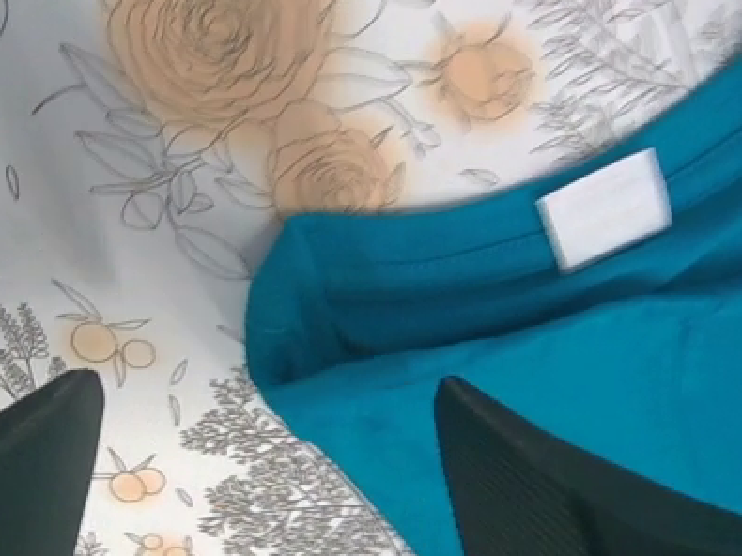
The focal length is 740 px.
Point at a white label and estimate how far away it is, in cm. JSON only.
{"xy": [611, 209], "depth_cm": 16.9}
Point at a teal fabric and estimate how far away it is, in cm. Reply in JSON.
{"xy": [711, 355], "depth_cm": 19.1}
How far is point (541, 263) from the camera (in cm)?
17.5
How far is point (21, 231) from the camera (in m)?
0.16
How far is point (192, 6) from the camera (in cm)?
14.2
